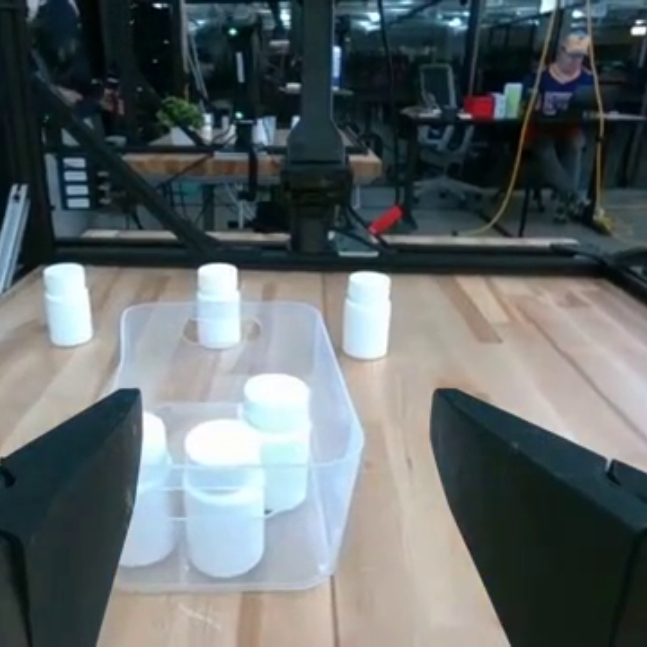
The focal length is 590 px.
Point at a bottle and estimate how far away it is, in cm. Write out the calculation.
Position in the image: (369, 284)
Opposite edges: (367, 272), (367, 358)
Size in pixels = 358 − 272 = 86 px
Real size ≈ 7.5 cm
Depth = focal length × real size ÷ size in pixels = 590 × 7.5 ÷ 86 = 51.5 cm
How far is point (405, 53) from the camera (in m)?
3.48
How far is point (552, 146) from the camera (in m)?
3.29
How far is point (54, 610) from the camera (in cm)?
6.8
